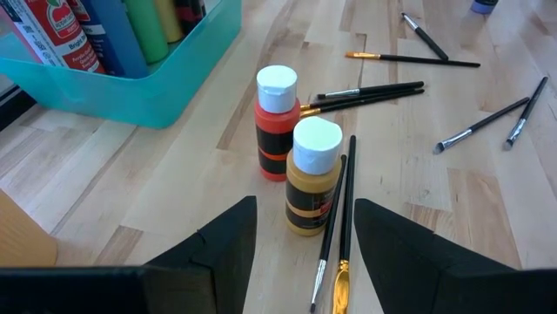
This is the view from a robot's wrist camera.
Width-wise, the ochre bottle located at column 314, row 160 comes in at 32 mm.
